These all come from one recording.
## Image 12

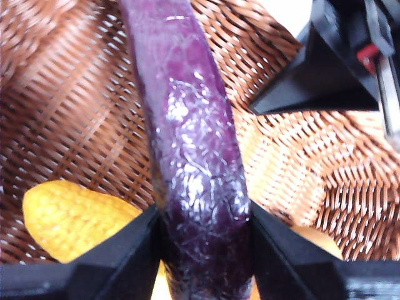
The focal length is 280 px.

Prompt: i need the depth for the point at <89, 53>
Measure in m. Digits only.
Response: 0.200

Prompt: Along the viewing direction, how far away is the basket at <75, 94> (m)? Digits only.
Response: 0.193

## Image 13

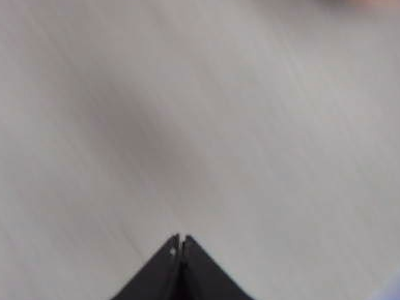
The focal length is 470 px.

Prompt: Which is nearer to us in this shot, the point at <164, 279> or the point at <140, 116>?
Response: point at <164, 279>

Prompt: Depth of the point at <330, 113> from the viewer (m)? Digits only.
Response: 0.414

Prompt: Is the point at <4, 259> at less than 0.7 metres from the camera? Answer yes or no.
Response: yes

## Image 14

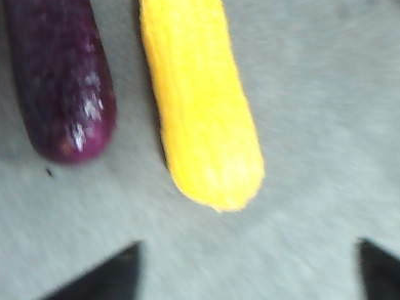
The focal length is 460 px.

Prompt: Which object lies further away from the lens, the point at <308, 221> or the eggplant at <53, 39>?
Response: point at <308, 221>

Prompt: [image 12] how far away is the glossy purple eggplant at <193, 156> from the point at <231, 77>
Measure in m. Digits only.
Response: 0.148

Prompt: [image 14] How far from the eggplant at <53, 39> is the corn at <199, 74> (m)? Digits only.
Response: 0.065

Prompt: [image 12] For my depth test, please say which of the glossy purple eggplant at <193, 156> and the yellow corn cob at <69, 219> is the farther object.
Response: yellow corn cob

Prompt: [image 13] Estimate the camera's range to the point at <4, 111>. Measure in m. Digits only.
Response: 0.433

